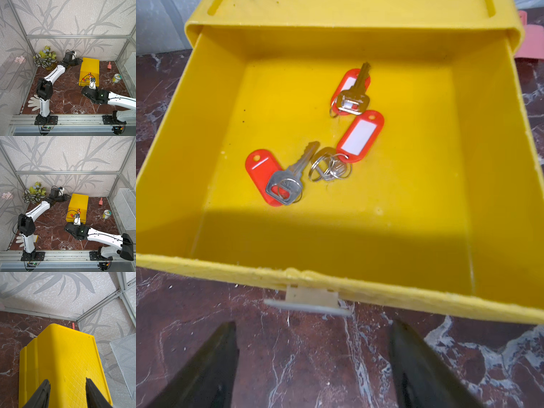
### Would the gripper have to move left or right to meet the keys at 274,180? Tell me briefly.
My answer: left.

### vertical offset, wrist-cam image, gripper line to the keys at 274,180
Tell me briefly.
Approximately 1.8 cm up.

### How far forward is the keys at 274,180, measured from the fingertips along where the gripper points? Tell me briefly.
9.7 cm ahead.

